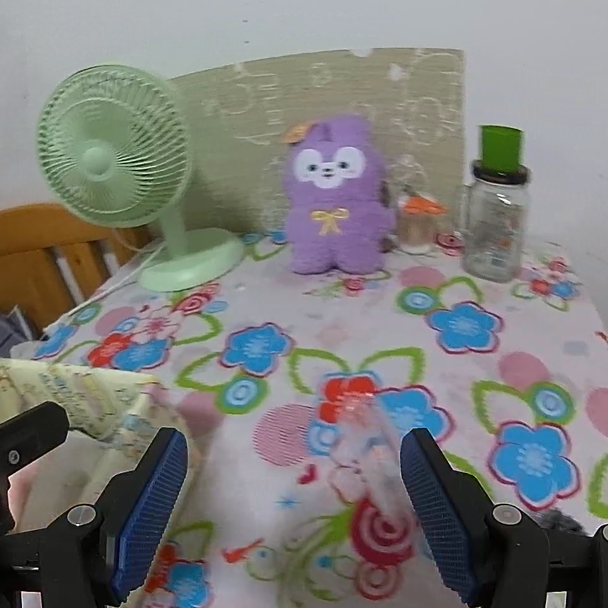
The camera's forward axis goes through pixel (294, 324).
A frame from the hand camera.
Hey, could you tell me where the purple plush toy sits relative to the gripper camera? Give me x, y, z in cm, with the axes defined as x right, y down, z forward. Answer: 5.4, -13.3, 47.4
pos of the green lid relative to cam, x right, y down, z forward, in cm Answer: 22.5, -20.8, 35.7
